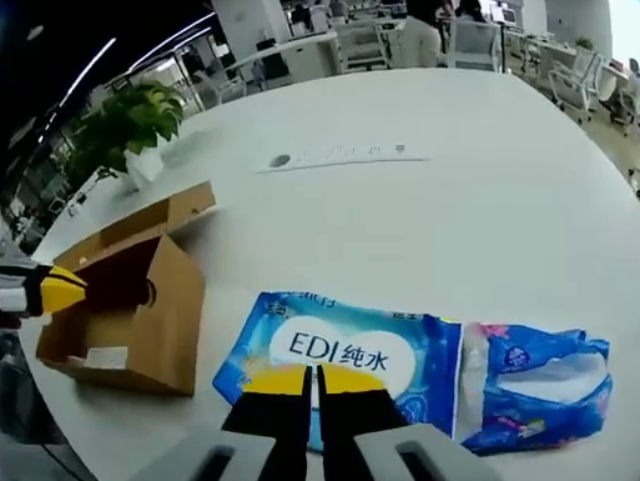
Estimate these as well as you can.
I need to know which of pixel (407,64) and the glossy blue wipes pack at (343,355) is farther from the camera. pixel (407,64)
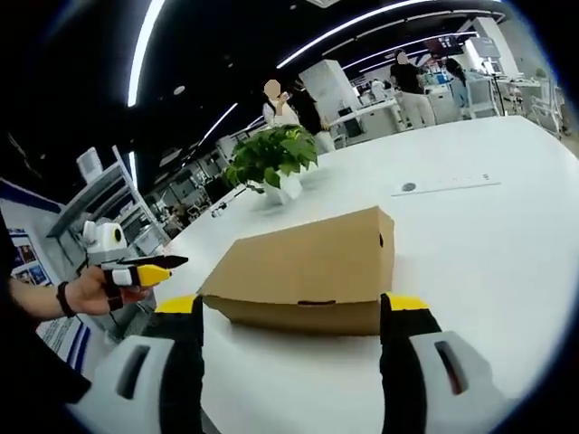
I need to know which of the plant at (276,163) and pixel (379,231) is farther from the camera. plant at (276,163)
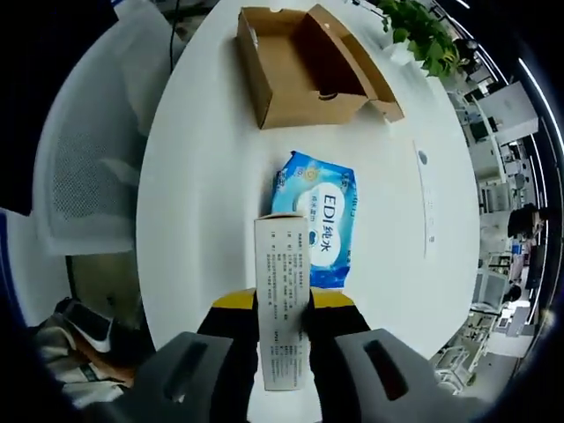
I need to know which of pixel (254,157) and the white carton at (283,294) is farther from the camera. pixel (254,157)
